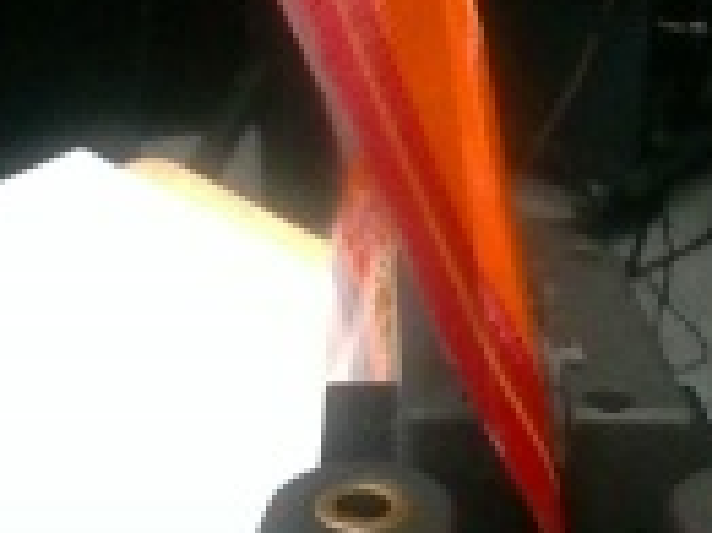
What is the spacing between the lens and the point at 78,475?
0.55 metres

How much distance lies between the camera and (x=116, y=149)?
174.8 centimetres

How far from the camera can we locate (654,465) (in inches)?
3.08

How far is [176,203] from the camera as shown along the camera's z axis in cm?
75.9

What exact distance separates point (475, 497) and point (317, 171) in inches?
69.89

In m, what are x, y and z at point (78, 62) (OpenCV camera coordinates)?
(-0.382, -0.281, 1.639)

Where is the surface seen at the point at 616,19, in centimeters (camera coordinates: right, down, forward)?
(37.2, -35.2, 167.6)

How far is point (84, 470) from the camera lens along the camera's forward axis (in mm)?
556

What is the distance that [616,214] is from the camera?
6.283ft

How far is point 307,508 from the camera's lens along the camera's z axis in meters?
0.07

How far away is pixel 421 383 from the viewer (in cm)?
8.0

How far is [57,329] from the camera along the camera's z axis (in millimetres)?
649

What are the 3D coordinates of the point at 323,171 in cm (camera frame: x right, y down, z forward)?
(-5.0, -14.8, 184.2)
